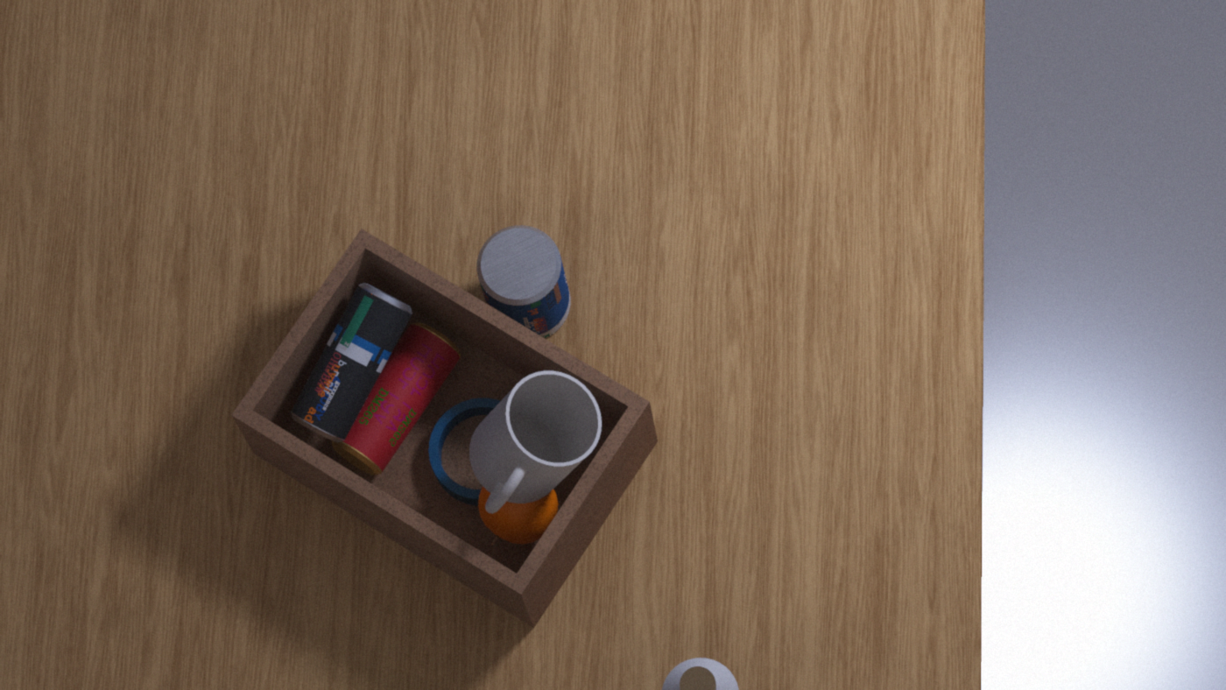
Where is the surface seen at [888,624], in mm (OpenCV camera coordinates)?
(239, 243, 3230)

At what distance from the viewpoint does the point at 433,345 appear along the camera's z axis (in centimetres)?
328.0

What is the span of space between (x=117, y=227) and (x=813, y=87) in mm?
647

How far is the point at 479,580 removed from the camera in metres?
3.202

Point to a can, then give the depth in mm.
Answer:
(398, 397), 3267 mm

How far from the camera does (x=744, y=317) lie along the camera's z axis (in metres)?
3.325

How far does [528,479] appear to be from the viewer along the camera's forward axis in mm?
3136

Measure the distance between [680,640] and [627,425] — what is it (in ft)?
0.669

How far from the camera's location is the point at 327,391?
10.570ft

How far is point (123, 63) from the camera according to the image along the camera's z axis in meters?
3.444

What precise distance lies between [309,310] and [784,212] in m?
0.445

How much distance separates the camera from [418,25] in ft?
11.269

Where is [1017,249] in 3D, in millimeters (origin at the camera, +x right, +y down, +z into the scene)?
(432, -103, 3982)

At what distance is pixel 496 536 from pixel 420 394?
149 mm

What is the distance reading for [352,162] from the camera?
11.147ft
